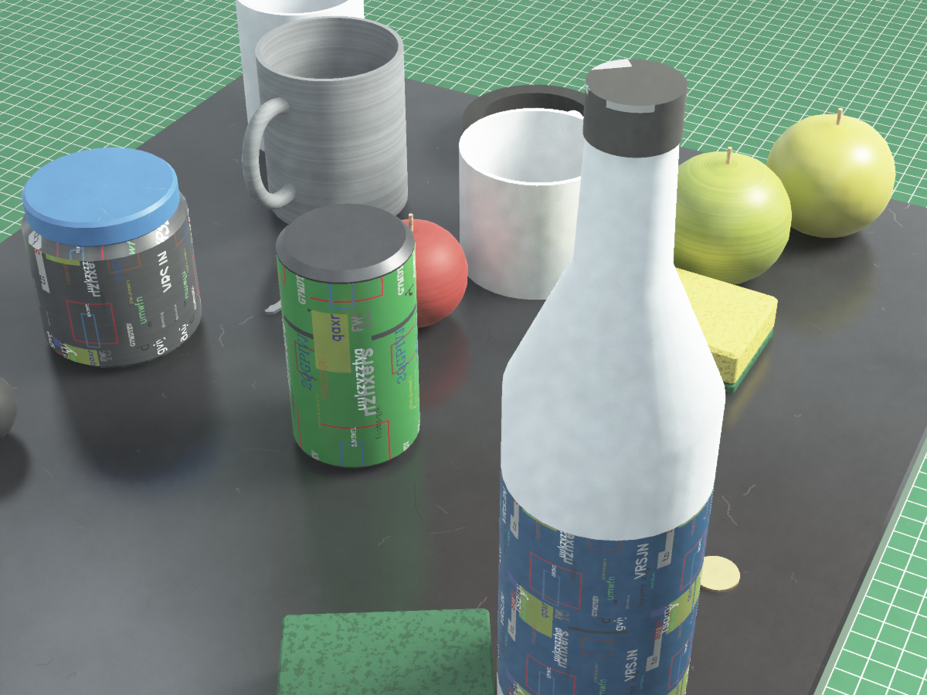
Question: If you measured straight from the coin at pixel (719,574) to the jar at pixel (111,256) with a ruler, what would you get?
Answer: About 13.7 inches

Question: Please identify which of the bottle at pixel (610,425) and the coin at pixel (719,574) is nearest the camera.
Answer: The bottle

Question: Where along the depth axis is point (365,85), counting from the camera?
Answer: About 34.1 inches

